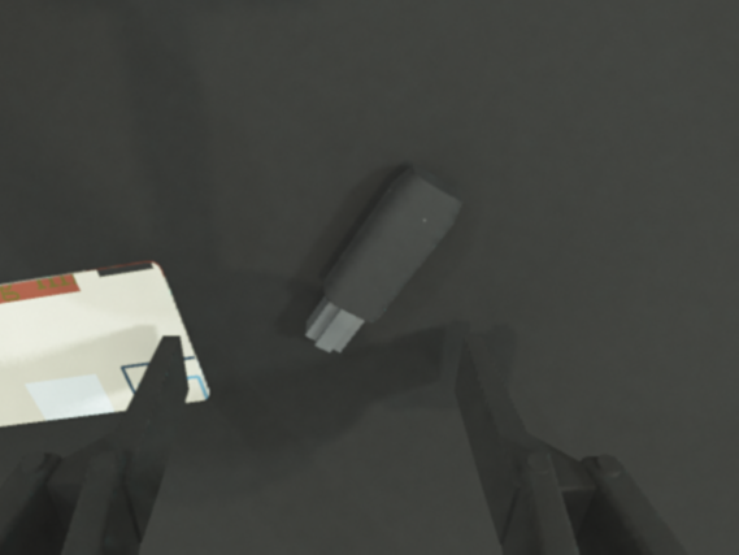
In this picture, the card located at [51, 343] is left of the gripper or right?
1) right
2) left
2
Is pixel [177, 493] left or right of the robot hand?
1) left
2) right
1
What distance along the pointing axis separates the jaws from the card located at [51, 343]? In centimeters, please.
1.0cm
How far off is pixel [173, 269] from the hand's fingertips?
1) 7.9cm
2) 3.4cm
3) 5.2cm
3
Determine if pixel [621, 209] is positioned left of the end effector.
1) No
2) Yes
1
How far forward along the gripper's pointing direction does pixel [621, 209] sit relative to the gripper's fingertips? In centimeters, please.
0.9cm
